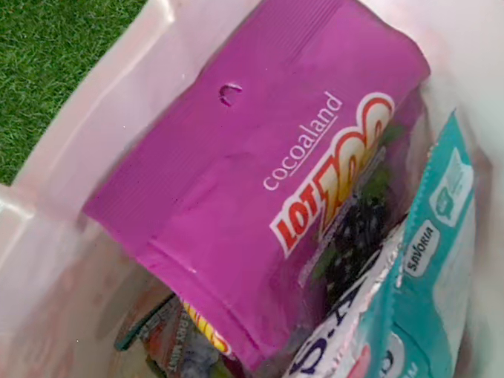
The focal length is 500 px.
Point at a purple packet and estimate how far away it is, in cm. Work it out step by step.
Location: (223, 201)
Edges: (178, 294), (406, 36)
Size in the image = √((406 − 178)² + (294 − 36)²) = 344 px
Actual size ≈ 12.1 cm
Distance = focal length × actual size / size in the image = 500 × 12.1 / 344 = 17.6 cm
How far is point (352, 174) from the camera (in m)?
0.179
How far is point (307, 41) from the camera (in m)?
0.185
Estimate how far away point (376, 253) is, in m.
0.181
